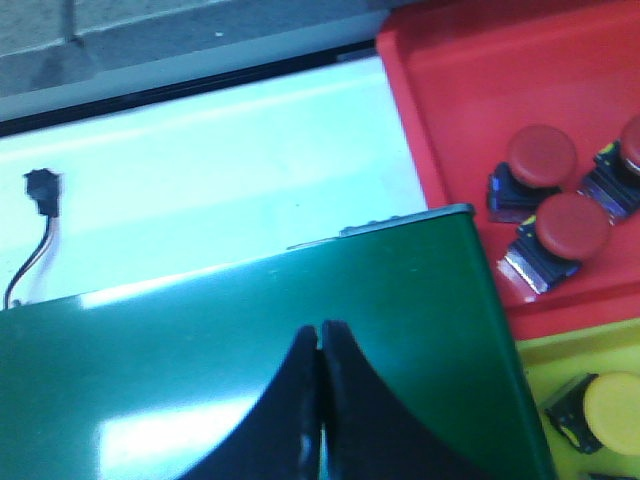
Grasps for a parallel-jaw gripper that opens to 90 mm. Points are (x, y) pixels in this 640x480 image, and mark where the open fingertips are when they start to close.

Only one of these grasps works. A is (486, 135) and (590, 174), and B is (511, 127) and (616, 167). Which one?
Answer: A

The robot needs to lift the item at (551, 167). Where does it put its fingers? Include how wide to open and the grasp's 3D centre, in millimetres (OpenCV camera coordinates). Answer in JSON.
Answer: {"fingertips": [[484, 172], [574, 178]], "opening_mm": 52, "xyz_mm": [126, -33, 302]}

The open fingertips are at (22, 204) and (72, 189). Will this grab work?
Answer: Yes

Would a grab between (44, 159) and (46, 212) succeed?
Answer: No

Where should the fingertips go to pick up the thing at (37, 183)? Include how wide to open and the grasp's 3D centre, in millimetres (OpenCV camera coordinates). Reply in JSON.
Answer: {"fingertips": [[21, 204], [73, 185]], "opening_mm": 43, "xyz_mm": [-219, -28, 393]}

